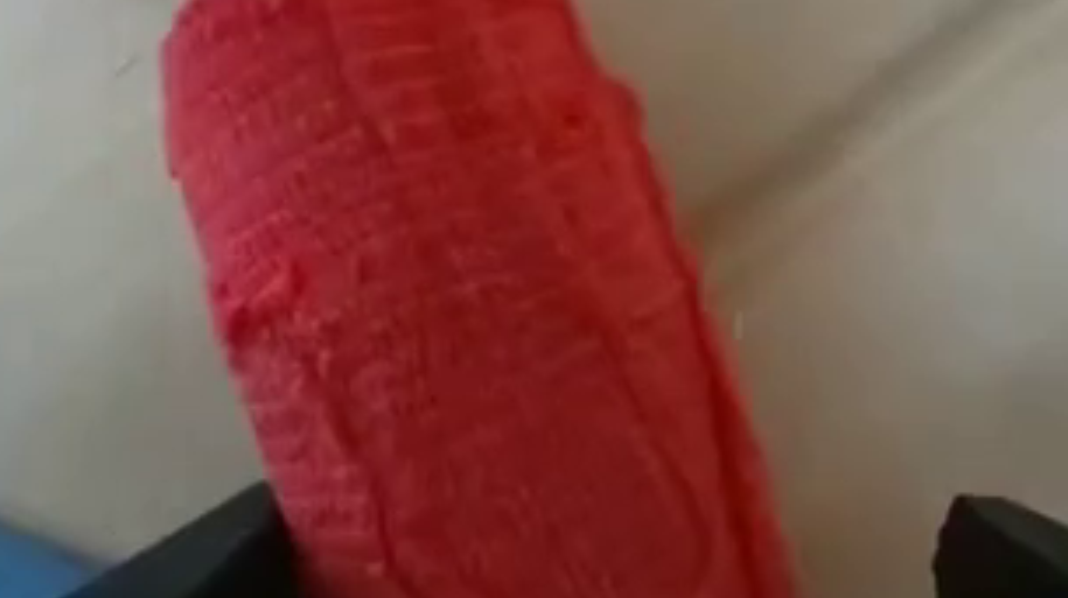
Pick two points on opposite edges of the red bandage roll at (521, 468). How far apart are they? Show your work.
True size ~ 3.9 cm
Edge pixels: (295, 545), (739, 396)
Size in pixels = sqrt((739 - 295)**2 + (545 - 396)**2) = 468 px
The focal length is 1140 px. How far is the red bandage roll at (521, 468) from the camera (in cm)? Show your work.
Distance from the camera = focal length * true size / size in pixels = 1140 * 3.9 / 468 = 9.5 cm
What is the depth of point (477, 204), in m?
0.088
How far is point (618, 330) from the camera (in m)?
0.089
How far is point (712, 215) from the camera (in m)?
0.120
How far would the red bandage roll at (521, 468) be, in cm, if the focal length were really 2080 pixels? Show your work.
Distance from the camera = focal length * true size / size in pixels = 2080 * 3.9 / 468 = 17.3 cm
